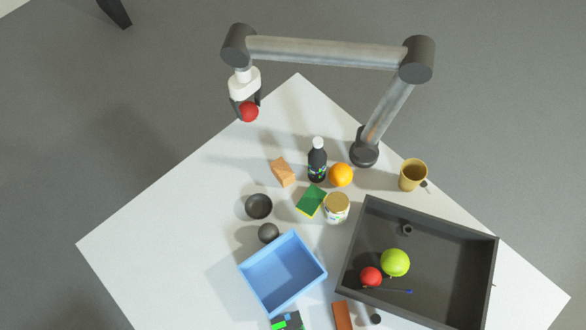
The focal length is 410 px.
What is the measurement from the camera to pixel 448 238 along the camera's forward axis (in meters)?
1.257

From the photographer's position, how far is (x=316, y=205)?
1289 millimetres

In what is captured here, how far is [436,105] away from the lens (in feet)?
7.954

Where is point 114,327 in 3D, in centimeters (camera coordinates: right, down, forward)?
(-84.4, 77.0, 193.2)

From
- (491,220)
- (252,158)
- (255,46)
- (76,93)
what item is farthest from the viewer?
(76,93)

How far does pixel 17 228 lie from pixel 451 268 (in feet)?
7.076

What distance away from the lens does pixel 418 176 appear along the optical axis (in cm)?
130.7

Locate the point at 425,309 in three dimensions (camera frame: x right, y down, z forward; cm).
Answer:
(37.9, 41.3, 116.8)

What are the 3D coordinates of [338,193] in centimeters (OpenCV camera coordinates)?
(13.5, 8.5, 121.3)

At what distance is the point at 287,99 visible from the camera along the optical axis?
4.961 ft

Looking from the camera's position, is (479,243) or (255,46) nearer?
(255,46)

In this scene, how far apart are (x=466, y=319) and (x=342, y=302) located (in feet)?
1.170

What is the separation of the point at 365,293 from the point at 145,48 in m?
2.236

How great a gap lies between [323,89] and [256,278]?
5.053ft

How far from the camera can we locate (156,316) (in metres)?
1.188

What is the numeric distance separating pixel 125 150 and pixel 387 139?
1.508m

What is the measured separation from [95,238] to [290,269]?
63.2 cm

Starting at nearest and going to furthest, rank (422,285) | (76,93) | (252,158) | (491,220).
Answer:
(422,285)
(252,158)
(491,220)
(76,93)

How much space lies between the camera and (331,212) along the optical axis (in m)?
1.195

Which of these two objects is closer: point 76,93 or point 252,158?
point 252,158

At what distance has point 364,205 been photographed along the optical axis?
4.062ft

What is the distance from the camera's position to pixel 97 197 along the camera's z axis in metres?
2.234

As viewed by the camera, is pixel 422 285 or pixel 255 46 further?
pixel 422 285
